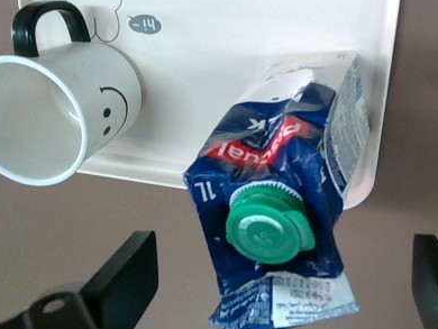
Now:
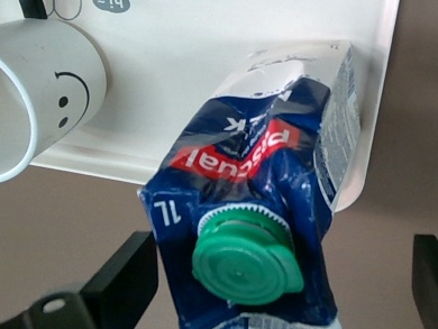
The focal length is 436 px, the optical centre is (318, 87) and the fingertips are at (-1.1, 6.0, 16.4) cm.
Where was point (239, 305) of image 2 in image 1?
[264, 265]
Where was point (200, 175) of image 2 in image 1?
[229, 162]
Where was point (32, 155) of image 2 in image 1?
[82, 159]
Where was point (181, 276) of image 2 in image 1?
[217, 241]
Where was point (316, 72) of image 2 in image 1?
[324, 78]
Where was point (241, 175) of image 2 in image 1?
[263, 162]
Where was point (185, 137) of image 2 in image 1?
[215, 135]
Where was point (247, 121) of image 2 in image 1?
[266, 121]
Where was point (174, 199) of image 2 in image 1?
[210, 180]
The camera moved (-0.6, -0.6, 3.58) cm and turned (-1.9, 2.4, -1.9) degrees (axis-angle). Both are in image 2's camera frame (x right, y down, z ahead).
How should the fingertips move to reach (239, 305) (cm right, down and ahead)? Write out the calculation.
Same point in image 1: (264, 265)
Lens distortion: small
Corrected for the turn = (264, 265) rotated by (1.9, -2.4, 1.9) degrees = (241, 247)
Shift in y = 247 - 305 = -58 px
Pixels from centre = 247 - 87 = 160 px
Depth = (focal length · move down - pixels from centre · move ahead) / shift = (436 · (-0.6) - 160 · 3.58) / (-58) = (-261.6 - 572.8) / (-58) = -834.4 / (-58) = 14.4 cm
Right of the camera = (x - centre x) · depth / focal length = (239 - 318) · 14.4 / 436 = -2.6 cm
Down from the camera = (y - centre y) · depth / focal length = (305 - 87) · 14.4 / 436 = 7.2 cm
Offset = (right, down, depth) - fingertips = (-2.6, 7.2, 14.4) - (-1.1, 6.0, 16.4) = (-1.5, 1.2, -2.0) cm
Between the fingers? maybe
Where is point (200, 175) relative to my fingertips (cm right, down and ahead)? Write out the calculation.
Same point in image 1: (229, 162)
Lens distortion: small
Corrected for the turn = (229, 162) rotated by (1.9, -2.4, 1.9) degrees = (208, 145)
Shift in y = 145 - 175 = -30 px
Pixels from centre = 145 - 87 = 58 px
Depth = (focal length · move down - pixels from centre · move ahead) / shift = (436 · (-0.6) - 58 · 3.58) / (-30) = (-261.6 - 207.64) / (-30) = -469.24 / (-30) = 15.6 cm
Right of the camera = (x - centre x) · depth / focal length = (200 - 318) · 15.6 / 436 = -4.2 cm
Down from the camera = (y - centre y) · depth / focal length = (175 - 87) · 15.6 / 436 = 3.1 cm
Offset = (right, down, depth) - fingertips = (-4.2, 3.1, 15.6) - (-1.1, 6.0, 16.4) = (-3.1, -2.9, -0.8) cm
Between the fingers? no
